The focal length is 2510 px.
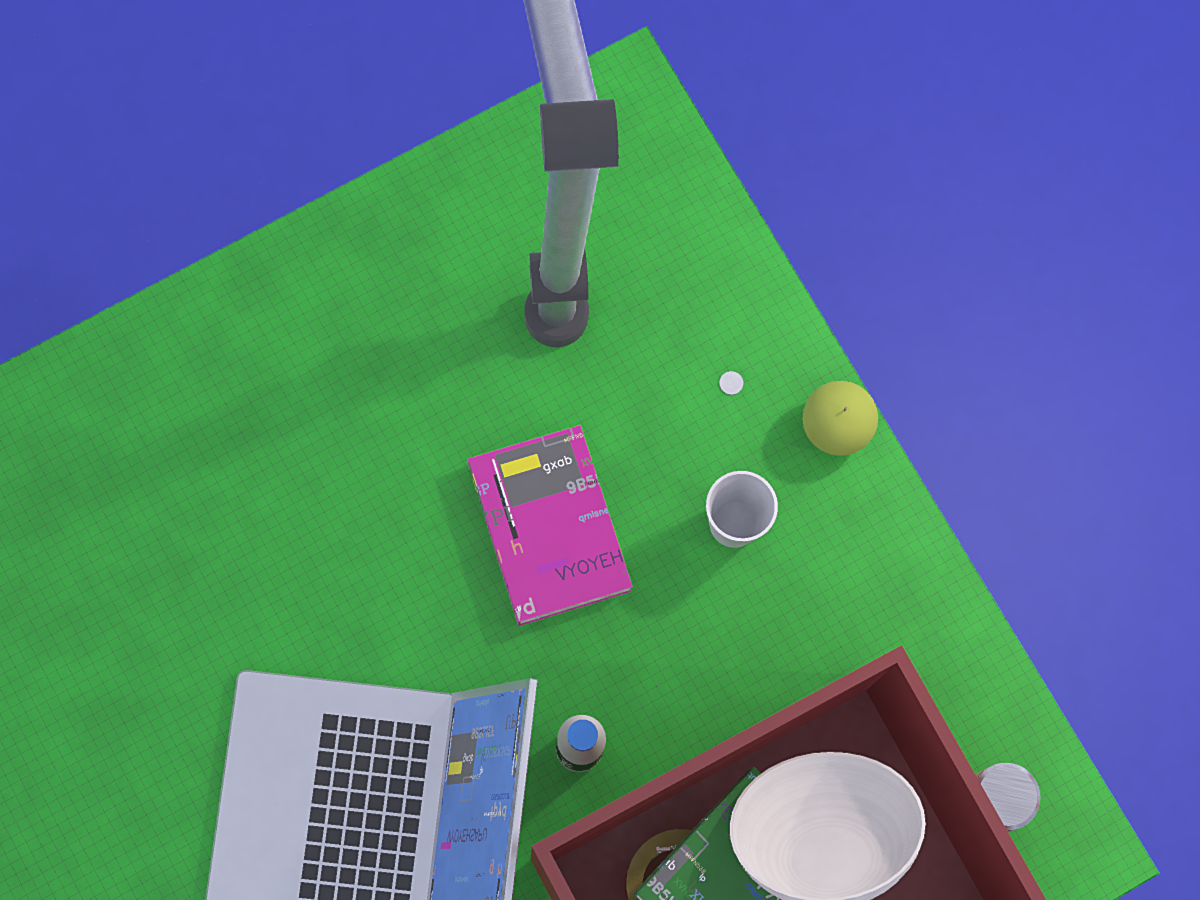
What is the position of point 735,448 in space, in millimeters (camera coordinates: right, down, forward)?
(143, -2, 2656)

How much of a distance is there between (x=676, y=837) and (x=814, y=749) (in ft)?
0.64

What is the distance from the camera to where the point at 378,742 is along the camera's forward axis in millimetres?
2563

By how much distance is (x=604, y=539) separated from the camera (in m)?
2.60

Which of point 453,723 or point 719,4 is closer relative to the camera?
point 453,723

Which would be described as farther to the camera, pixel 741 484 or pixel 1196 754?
pixel 1196 754

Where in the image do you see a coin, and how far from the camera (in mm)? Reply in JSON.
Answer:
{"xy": [731, 383], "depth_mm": 2669}

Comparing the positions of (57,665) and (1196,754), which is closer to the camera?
(57,665)

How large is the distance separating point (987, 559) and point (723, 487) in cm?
110.7

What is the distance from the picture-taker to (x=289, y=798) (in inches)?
100.35

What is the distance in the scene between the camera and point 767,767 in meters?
2.58

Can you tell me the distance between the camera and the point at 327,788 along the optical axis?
255.2 centimetres

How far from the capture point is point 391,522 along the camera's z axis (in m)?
2.63

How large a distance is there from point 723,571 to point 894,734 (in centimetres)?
24.4

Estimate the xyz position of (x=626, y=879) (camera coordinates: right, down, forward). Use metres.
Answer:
(0.026, 0.422, 2.469)

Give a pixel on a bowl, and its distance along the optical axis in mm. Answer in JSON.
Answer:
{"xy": [827, 828], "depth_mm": 2413}

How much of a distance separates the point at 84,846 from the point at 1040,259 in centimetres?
177.8

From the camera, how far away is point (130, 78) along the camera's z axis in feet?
12.17

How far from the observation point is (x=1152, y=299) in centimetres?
368.7
